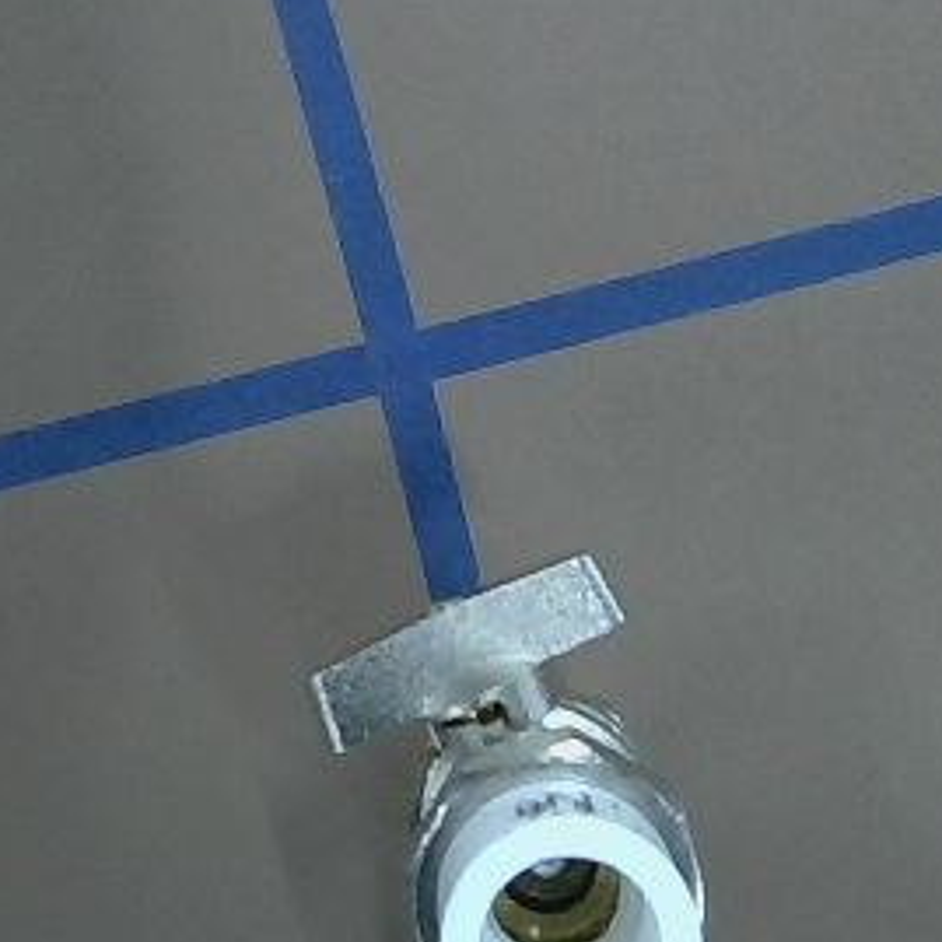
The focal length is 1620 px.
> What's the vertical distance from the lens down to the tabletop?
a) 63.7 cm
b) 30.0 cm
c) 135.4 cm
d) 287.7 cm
b
